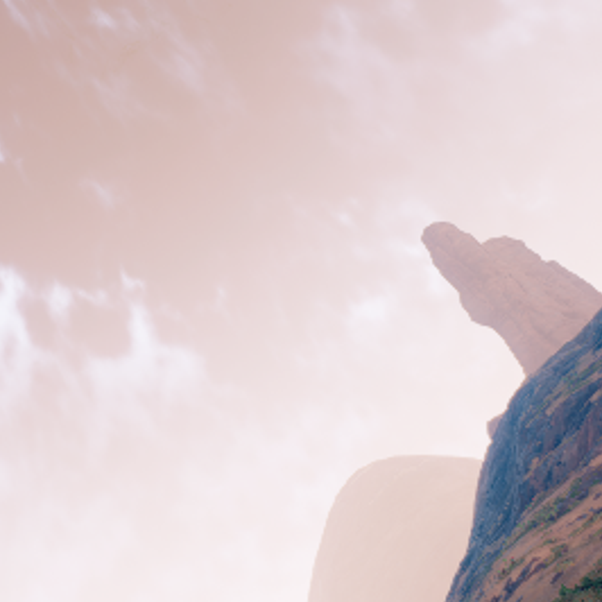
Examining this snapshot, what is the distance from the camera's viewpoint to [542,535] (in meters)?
36.5

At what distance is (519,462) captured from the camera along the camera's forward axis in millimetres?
56749

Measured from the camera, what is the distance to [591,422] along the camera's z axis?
46.9 m

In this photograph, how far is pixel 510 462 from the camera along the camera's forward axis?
64.9m

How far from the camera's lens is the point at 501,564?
3750 centimetres

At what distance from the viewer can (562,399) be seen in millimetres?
55453

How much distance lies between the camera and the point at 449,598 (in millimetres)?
58865

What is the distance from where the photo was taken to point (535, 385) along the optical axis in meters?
67.2
